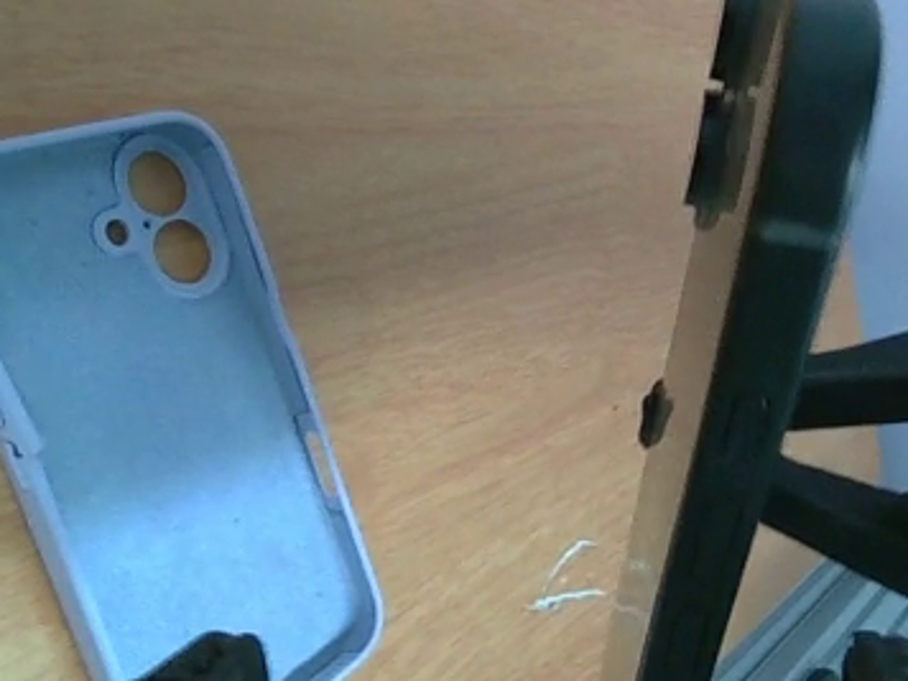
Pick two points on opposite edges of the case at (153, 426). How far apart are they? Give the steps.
Actual span ~ 7.6 cm
Edge pixels: (14, 478), (304, 372)
Span in pixels = sqrt((304 - 14)**2 + (478 - 372)**2) = 309 px
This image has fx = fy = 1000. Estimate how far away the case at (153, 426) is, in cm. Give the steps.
Depth = focal length * actual span / span in pixels = 1000 * 7.6 / 309 = 24.6 cm
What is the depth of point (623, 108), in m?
0.438
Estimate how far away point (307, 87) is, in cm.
29.0
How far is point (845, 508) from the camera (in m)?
0.186
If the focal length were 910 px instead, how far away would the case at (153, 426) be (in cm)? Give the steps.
Depth = focal length * actual span / span in pixels = 910 * 7.6 / 309 = 22.4 cm
